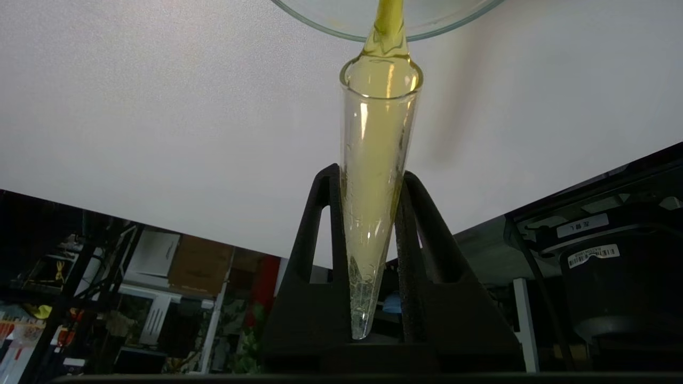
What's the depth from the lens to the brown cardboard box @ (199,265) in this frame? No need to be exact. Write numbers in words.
Two hundred thirty-one centimetres.
